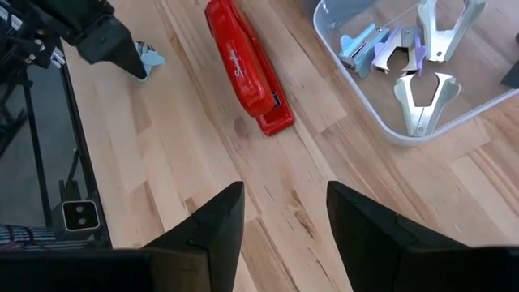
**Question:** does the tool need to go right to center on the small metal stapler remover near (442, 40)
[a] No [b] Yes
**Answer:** [b]

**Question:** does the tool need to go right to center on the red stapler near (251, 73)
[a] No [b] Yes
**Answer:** [a]

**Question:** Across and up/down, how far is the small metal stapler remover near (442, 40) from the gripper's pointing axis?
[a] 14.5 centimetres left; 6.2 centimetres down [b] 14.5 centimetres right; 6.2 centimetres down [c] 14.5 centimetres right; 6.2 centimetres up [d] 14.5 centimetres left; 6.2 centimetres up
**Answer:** [c]

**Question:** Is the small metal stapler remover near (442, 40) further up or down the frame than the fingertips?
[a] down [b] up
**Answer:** [b]

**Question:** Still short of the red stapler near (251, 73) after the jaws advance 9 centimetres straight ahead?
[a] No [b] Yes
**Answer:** [b]

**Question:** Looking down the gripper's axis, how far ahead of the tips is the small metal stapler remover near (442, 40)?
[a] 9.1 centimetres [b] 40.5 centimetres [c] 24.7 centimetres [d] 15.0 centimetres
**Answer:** [d]

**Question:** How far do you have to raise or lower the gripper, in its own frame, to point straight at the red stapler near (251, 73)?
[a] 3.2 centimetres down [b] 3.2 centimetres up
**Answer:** [b]

